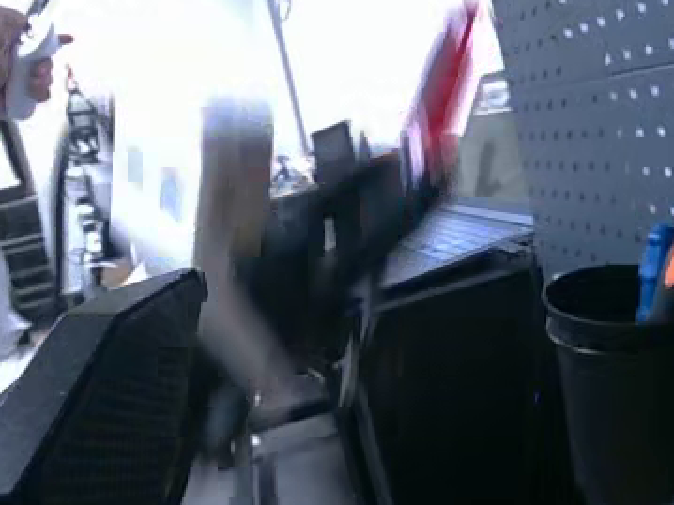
Of the pair the surface at x=440, y=45 and the surface at x=145, y=455, the one farther out is the surface at x=440, y=45.
The picture puts the surface at x=209, y=246 at a depth of 19 cm.
The Euclidean distance from the surface at x=363, y=224 to the surface at x=2, y=104 measures 50 cm.
